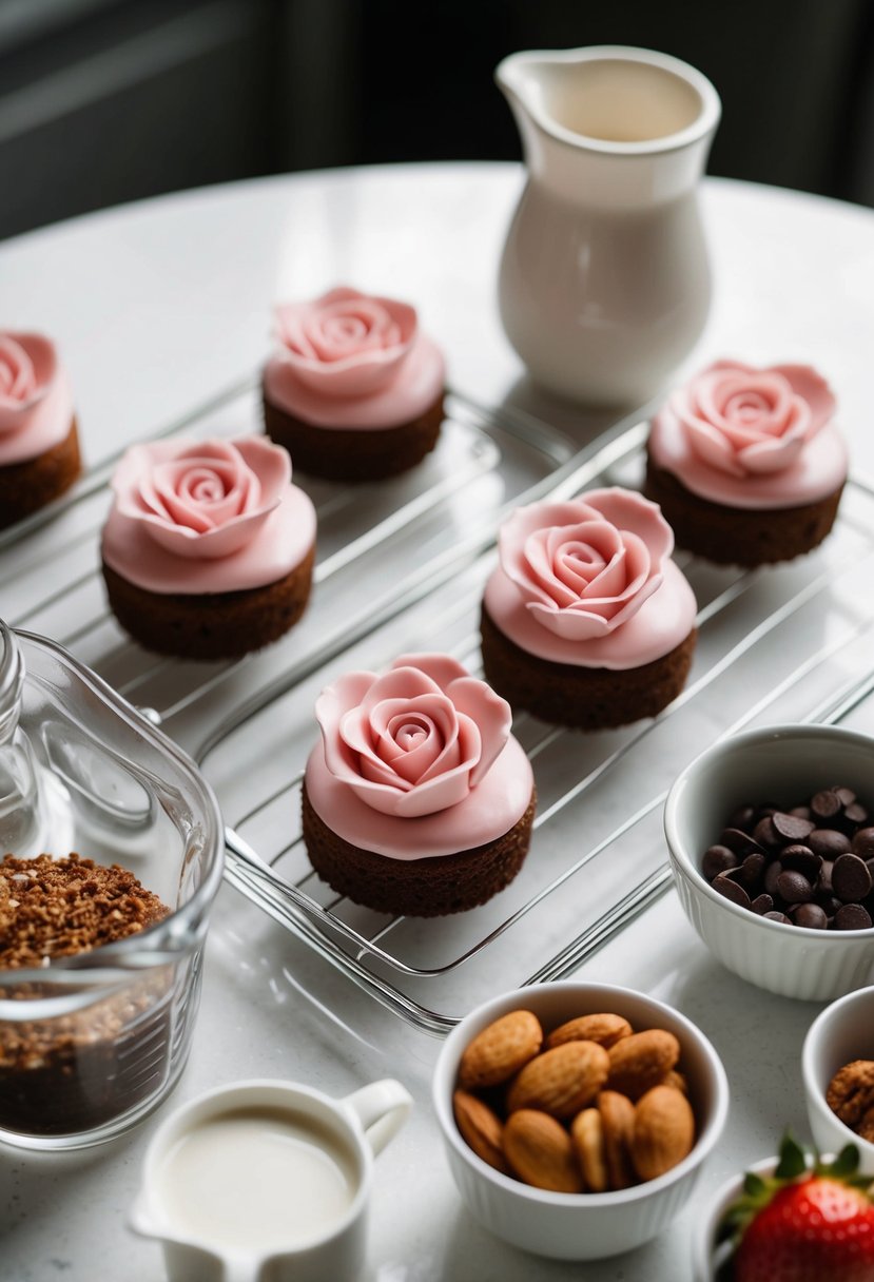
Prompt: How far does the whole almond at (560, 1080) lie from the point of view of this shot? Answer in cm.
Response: 52.2

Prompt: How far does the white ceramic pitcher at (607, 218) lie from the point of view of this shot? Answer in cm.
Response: 72.1

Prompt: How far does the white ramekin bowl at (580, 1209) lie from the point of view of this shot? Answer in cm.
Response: 50.8

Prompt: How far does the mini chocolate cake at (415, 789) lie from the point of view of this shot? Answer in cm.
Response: 57.2

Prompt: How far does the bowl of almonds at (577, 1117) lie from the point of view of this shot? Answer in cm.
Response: 52.1

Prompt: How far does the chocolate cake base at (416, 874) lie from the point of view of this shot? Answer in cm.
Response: 58.3

